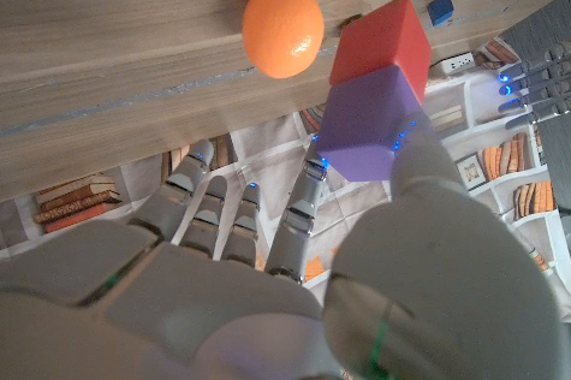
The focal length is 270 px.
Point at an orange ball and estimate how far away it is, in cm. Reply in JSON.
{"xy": [284, 27], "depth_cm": 21.8}
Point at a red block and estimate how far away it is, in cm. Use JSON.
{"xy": [382, 40], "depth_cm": 13.2}
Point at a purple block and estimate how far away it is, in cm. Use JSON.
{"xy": [367, 123], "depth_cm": 12.2}
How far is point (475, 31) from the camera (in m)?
0.63
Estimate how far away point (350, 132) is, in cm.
12.7
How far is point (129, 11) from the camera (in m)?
0.21
